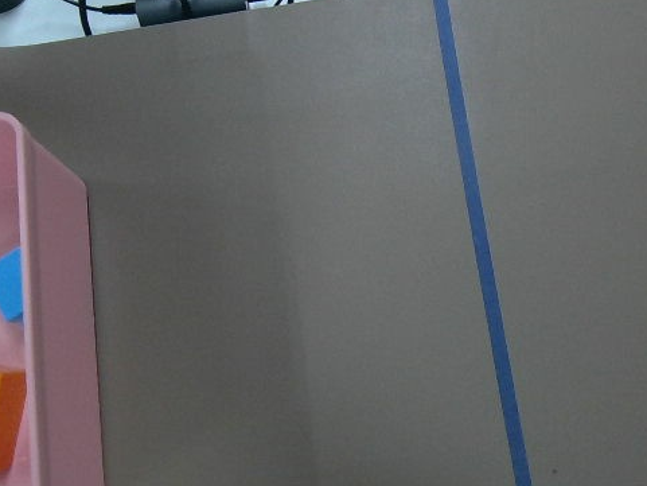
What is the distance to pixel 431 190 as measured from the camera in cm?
42.4

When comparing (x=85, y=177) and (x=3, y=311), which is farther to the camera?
(x=85, y=177)

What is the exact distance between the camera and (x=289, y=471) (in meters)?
0.400

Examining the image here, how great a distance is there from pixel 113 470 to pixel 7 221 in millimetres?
185

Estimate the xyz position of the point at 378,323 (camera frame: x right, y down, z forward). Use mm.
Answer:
(37, 54, 412)

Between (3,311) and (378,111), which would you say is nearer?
(3,311)

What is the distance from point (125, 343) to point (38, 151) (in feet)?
0.453

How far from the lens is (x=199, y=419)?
0.408 meters

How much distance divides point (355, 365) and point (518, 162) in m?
0.177

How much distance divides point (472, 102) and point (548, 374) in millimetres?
190

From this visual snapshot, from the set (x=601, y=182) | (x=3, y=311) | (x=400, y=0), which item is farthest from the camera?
(x=400, y=0)

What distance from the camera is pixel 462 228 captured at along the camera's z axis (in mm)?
419

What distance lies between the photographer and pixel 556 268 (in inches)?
16.18

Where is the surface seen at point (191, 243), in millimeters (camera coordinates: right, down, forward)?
(-90, 0, 427)

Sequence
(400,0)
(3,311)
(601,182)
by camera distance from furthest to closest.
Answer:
(400,0) → (601,182) → (3,311)

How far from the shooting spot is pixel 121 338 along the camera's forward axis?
1.375ft

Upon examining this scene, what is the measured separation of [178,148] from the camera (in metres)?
0.438

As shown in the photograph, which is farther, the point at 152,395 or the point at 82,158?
the point at 82,158

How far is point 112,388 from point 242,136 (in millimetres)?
192

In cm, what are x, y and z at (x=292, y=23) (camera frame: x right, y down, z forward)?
(-2.2, -15.8, 44.9)

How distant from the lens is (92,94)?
44.8 cm

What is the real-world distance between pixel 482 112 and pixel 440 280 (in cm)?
12.1

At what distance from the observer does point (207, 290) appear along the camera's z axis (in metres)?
0.421
